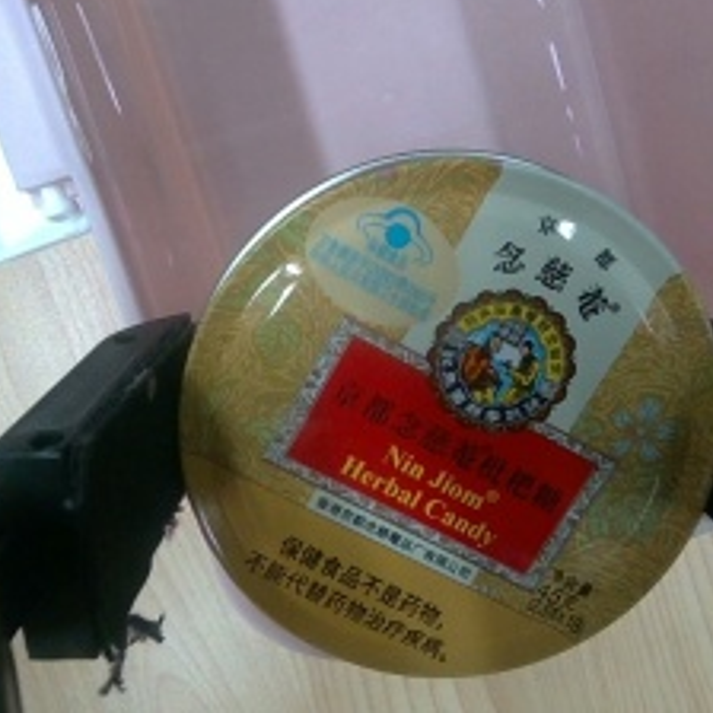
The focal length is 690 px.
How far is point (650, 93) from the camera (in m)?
0.22
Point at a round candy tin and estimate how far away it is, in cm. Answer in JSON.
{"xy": [453, 402], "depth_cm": 8.2}
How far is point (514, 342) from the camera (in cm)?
8.1
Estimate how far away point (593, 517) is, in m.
0.09
